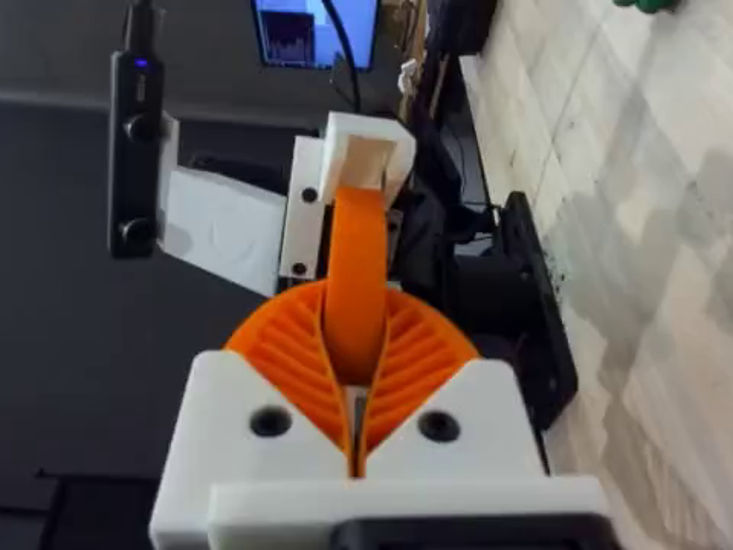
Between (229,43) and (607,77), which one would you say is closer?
(607,77)

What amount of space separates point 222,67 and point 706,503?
346.9cm

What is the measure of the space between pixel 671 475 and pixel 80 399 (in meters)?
2.245

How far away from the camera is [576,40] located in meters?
0.426

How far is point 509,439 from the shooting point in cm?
11.1

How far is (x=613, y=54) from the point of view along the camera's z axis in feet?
1.221

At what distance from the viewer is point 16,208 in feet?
8.893

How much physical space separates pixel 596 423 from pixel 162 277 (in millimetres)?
2435

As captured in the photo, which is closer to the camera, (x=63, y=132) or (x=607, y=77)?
(x=607, y=77)

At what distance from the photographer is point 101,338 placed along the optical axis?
228.8 cm

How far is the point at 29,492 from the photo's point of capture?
187.5cm

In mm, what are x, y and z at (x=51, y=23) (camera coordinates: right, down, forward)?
(-1744, -1393, 2970)

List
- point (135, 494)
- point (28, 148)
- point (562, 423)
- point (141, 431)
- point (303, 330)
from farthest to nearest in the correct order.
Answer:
point (28, 148) > point (141, 431) > point (135, 494) > point (562, 423) > point (303, 330)

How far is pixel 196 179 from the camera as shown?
0.328 metres

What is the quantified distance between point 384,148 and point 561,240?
0.796 feet

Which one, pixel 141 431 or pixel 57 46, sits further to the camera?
pixel 57 46

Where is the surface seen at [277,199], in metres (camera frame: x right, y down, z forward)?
(-0.052, -0.044, 0.319)

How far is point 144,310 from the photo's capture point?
7.880 ft

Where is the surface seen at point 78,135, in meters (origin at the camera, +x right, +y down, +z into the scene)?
(-1.648, -0.802, 3.096)

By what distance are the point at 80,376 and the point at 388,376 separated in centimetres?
236.5

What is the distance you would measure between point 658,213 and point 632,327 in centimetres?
6.5

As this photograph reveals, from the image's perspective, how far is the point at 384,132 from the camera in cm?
23.4

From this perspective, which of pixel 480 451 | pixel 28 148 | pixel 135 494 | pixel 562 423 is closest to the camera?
pixel 480 451
